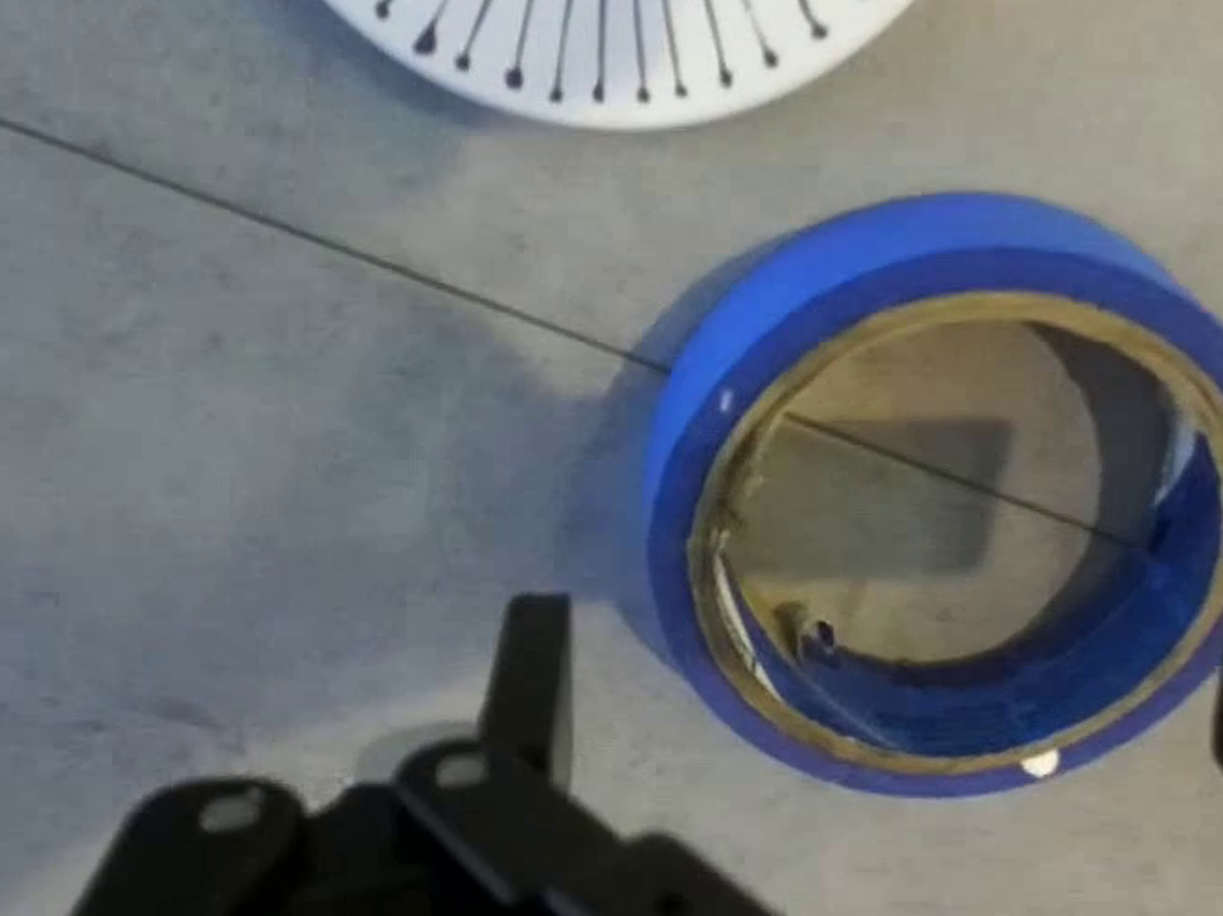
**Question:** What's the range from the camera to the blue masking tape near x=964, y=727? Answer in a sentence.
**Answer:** From where the picture was taken, the blue masking tape near x=964, y=727 is about 23 cm away.

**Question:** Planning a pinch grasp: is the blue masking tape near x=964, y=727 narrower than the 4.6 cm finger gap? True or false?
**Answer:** False.

